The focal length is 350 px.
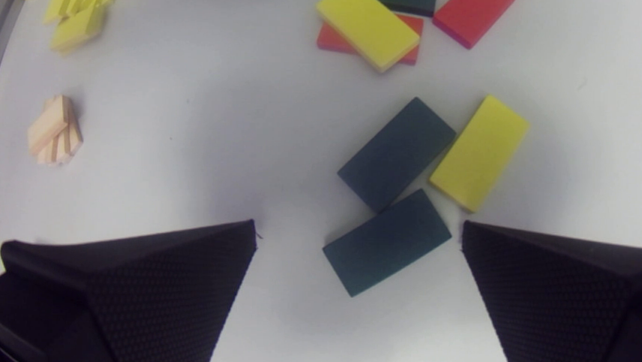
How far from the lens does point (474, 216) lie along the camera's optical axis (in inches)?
4.65

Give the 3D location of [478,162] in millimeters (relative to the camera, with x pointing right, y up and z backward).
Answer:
(57, 6, -115)

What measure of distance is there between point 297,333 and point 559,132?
13.2 centimetres

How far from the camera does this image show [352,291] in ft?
0.387

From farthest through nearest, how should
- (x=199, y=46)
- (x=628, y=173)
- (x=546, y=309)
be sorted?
(x=199, y=46) > (x=628, y=173) > (x=546, y=309)

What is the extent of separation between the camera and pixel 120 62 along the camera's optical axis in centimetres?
16.4

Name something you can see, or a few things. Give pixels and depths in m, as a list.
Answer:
- dark green brick (388, 241): 0.118 m
- yellow brick (481, 152): 0.115 m

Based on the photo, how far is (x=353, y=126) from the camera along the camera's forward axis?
13.2cm

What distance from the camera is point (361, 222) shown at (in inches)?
4.96

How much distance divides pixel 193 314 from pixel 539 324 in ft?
0.261

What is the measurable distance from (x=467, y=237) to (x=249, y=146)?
91 millimetres

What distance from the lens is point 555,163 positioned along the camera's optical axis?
11.3 cm

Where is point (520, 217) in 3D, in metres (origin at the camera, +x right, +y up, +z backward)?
(0.074, -0.016, -0.114)

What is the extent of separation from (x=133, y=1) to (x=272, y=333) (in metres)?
0.202

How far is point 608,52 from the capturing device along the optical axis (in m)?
0.112

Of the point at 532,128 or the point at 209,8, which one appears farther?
the point at 209,8

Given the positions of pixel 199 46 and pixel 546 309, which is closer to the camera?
pixel 546 309

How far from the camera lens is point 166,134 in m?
0.149
